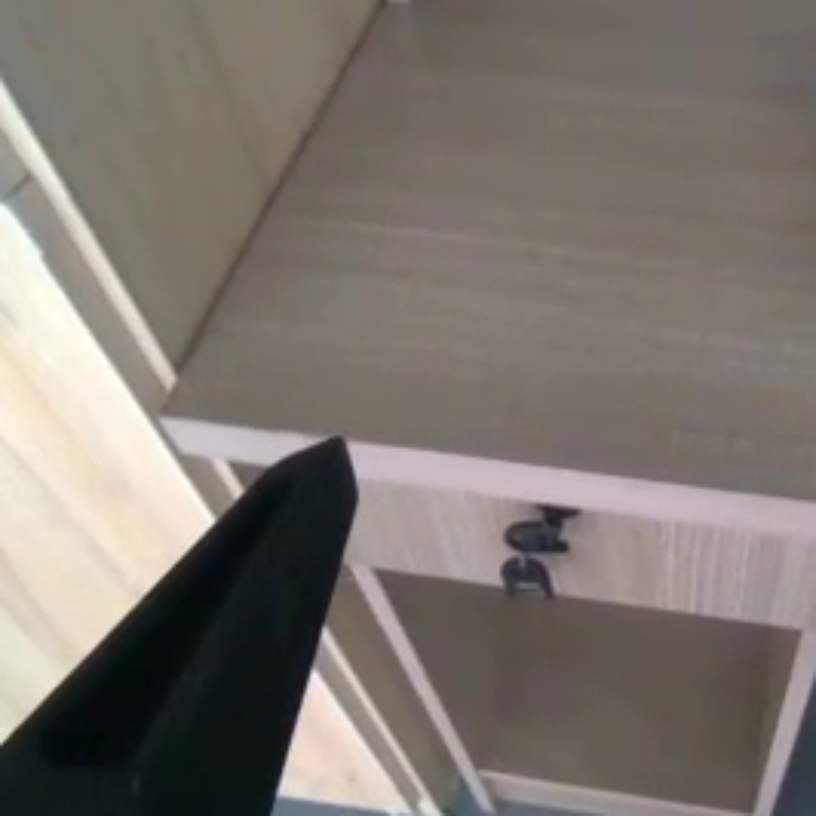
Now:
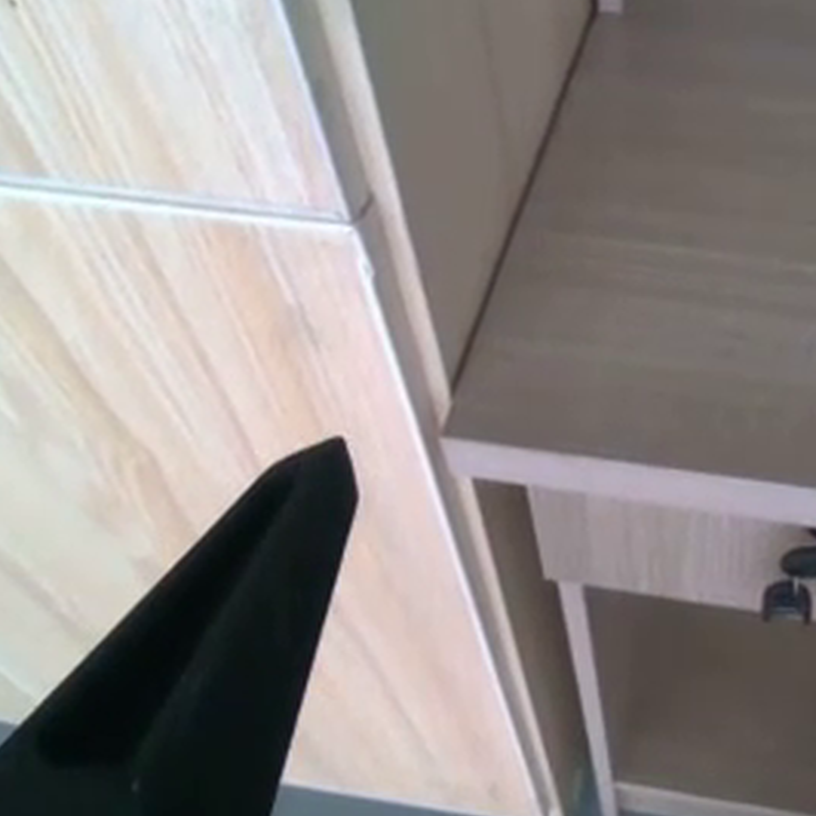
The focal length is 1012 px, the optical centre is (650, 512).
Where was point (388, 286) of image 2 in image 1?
[68, 265]
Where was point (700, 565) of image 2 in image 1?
[455, 544]
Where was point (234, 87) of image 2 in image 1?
out of view
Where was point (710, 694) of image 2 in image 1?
[579, 684]
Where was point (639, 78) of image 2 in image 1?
[415, 67]
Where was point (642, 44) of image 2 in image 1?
[425, 34]
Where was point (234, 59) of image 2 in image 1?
out of view
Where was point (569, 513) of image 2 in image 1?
hidden
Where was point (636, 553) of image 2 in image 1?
[392, 532]
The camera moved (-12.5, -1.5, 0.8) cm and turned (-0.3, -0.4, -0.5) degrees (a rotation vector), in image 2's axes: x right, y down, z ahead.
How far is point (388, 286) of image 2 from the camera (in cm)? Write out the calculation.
In image 1: (68, 265)
Lens distortion: small
Corrected for the turn = (68, 265) rotated by (0.3, 0.4, 0.5) degrees = (79, 255)
Disparity in x = 79 - 388 = -309 px
Pixels from centre = 79 - 650 = -571 px
Depth = (focal length × move right - pixels from centre × move ahead) / disparity = (1012 × (-12.5) - (-571) × 0.8) / (-309) = (-12650 - (-456.8)) / (-309) = -12193.2 / (-309) = 39.5 cm
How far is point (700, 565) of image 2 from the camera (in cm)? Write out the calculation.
In image 1: (455, 544)
Lens distortion: small
Corrected for the turn = (455, 544) rotated by (0.3, 0.4, 0.5) degrees = (462, 537)
Disparity in x = 462 - 700 = -238 px
Pixels from centre = 462 - 650 = -188 px
Depth = (focal length × move right - pixels from centre × move ahead) / disparity = (1012 × (-12.5) - (-188) × 0.8) / (-238) = (-12650 - (-150.4)) / (-238) = -12499.6 / (-238) = 52.5 cm
